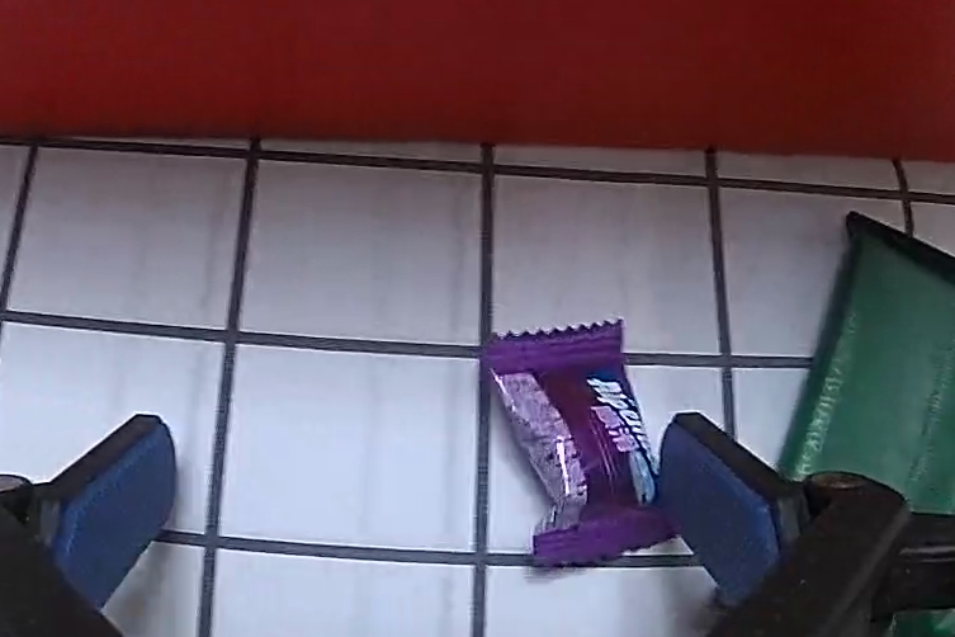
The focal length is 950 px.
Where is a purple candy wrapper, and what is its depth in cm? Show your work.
Pixel: (565, 386)
Endpoints: (551, 331), (608, 558)
Span in pixels = √((608 − 551)² + (558 − 331)²) = 234 px
Real span ≈ 4.2 cm
Depth = focal length × real span / span in pixels = 950 × 4.2 / 234 = 17.1 cm
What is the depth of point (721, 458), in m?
0.121
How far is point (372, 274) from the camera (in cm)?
18.0
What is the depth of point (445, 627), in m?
0.152
